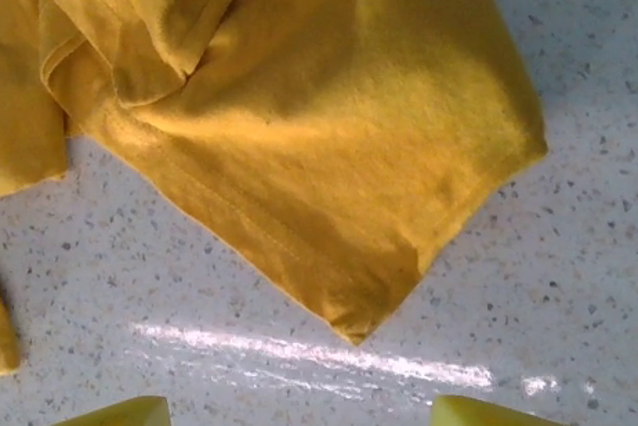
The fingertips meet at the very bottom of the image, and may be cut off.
For the fingertips to be even with the cloth at 293,53, the arm must advance 10.7 cm.
The lateral shift required before the jaws line up with the cloth at 293,53 is 0.1 cm left.
To line up on the cloth at 293,53, the camera view shows the gripper should go up.
